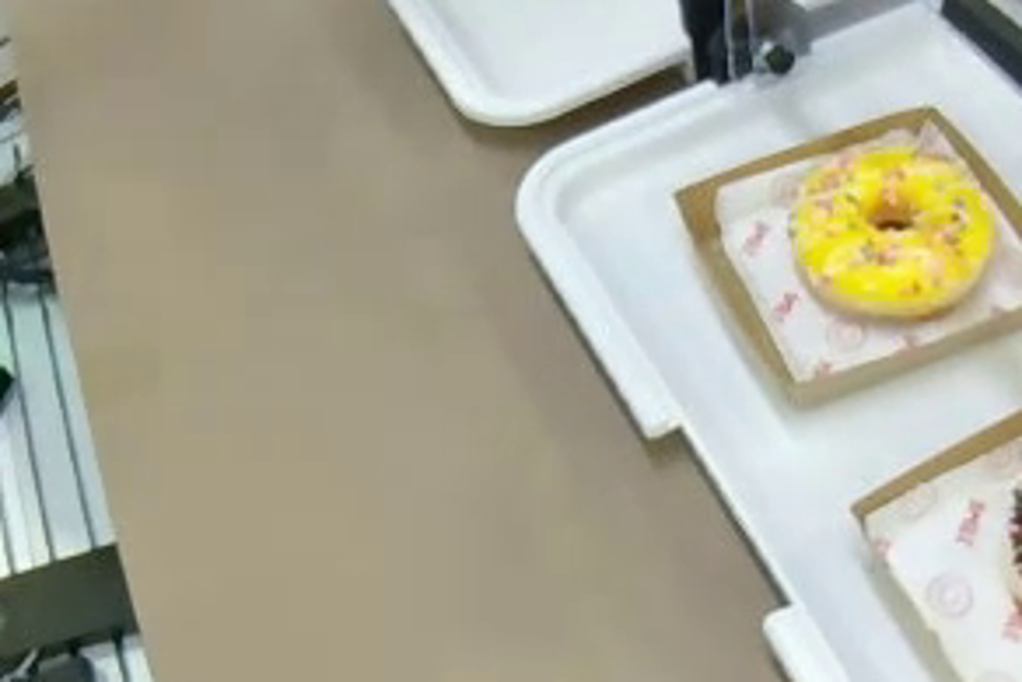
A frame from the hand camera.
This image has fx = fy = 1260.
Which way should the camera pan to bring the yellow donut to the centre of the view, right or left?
Right.
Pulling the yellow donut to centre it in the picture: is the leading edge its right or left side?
Left.
